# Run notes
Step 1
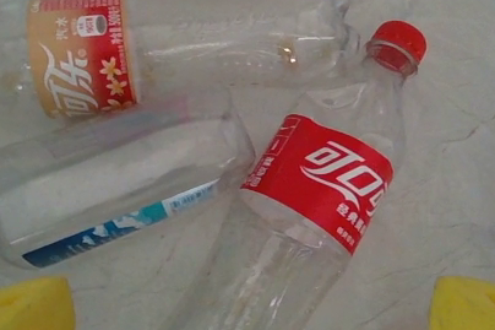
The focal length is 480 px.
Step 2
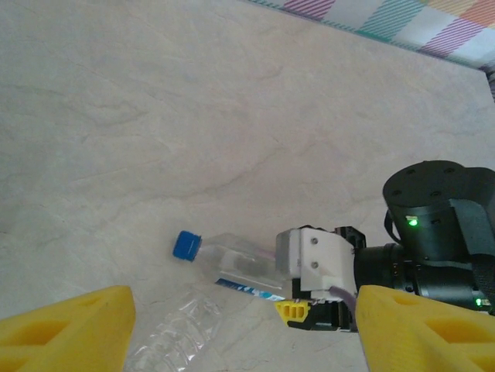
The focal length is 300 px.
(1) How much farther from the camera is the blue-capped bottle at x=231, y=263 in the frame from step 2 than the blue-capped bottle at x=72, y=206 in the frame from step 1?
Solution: 0.154 m
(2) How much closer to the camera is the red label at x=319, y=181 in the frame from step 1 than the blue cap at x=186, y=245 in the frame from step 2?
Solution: 0.112 m
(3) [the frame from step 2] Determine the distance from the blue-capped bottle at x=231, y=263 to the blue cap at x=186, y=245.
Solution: 0.064 m
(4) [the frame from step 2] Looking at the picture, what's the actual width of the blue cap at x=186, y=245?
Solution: 0.026 m
